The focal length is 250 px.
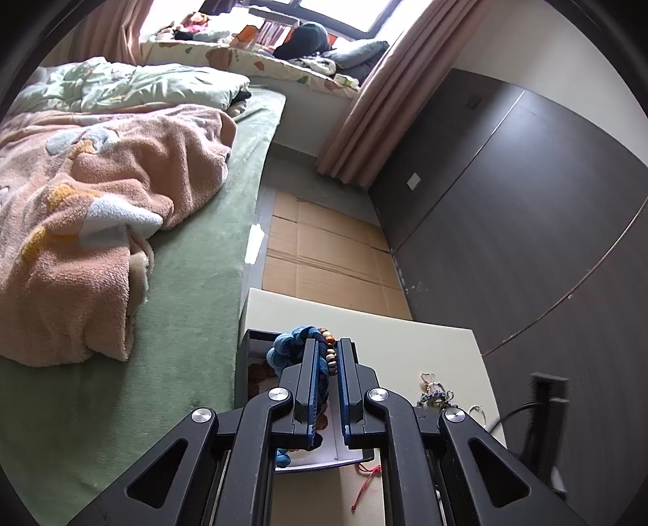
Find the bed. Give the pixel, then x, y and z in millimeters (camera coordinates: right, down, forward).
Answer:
[195, 324], at (-134, 44, 228)

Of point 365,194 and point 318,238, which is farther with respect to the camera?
point 365,194

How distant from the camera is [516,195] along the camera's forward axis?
26.85 inches

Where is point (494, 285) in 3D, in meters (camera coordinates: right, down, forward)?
(0.596, 0.016, 0.737)

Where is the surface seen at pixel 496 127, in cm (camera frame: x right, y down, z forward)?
(76.6, -69.0, 76.1)

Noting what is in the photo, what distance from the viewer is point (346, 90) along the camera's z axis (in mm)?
1205

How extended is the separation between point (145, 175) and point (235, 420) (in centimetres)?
32.5

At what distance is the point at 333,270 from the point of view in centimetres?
107.2

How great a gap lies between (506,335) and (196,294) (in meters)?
0.855

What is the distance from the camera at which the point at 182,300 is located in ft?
0.774

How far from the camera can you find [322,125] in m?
1.398

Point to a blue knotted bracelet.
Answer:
(292, 344)

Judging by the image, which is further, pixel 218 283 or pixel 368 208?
pixel 368 208

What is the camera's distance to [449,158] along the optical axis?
40.95 inches

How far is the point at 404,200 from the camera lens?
1.346 m

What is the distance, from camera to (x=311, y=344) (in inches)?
4.42

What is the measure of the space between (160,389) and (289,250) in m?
0.886

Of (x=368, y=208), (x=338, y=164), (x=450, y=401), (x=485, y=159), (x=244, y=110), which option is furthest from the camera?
(x=368, y=208)

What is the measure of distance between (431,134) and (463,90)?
14.66 inches
